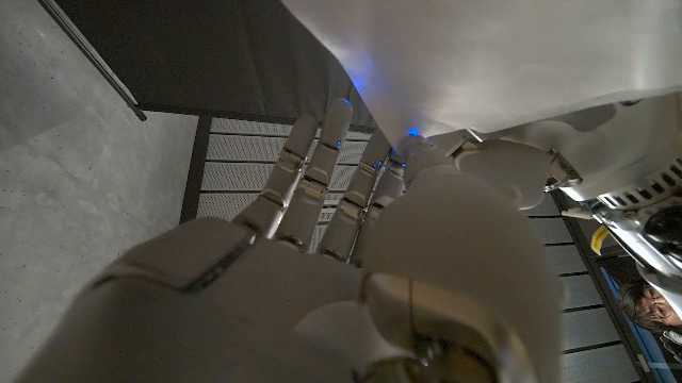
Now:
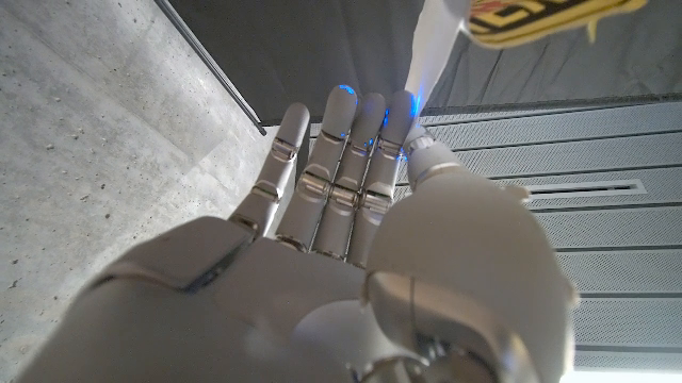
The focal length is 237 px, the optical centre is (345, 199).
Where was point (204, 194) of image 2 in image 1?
[34, 182]
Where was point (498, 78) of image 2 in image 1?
hidden
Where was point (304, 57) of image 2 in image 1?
[197, 44]
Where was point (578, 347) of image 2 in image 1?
hidden
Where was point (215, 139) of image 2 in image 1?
[62, 114]
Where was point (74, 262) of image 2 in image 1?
out of view
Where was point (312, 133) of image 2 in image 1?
[214, 129]
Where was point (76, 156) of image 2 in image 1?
out of view
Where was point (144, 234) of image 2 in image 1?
out of view
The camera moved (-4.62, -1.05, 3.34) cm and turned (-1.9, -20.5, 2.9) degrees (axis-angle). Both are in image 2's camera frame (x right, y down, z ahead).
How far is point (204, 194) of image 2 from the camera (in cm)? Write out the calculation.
In image 1: (34, 182)
Lens distortion: small
With the camera's turn undone = (34, 182) rotated by (1.9, 20.5, -2.9) degrees = (195, 190)
Parallax in x = 195 - 204 = -9 px, too small to triangulate
Depth by eye ≈ 74.8 cm
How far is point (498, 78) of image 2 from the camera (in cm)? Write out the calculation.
In image 1: hidden, so can't triangulate
Depth by eye ≈ 63.6 cm
